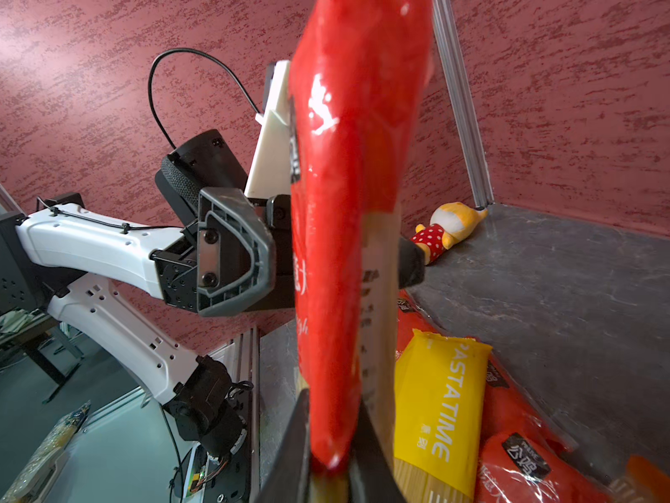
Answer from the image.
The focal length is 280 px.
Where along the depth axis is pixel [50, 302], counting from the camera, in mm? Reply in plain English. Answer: The z-distance from the camera to pixel [50, 302] is 339 mm.
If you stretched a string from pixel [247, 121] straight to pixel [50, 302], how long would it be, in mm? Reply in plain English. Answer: The straight-line distance between pixel [247, 121] and pixel [50, 302] is 465 mm.
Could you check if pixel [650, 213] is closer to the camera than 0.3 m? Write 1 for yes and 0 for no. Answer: 0
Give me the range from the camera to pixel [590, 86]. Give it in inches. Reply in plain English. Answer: From the lens, pixel [590, 86] is about 19 in away.
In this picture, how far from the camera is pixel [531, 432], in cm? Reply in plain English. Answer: Pixel [531, 432] is at a depth of 28 cm.
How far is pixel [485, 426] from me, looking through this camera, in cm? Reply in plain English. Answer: The estimated depth of pixel [485, 426] from the camera is 31 cm.
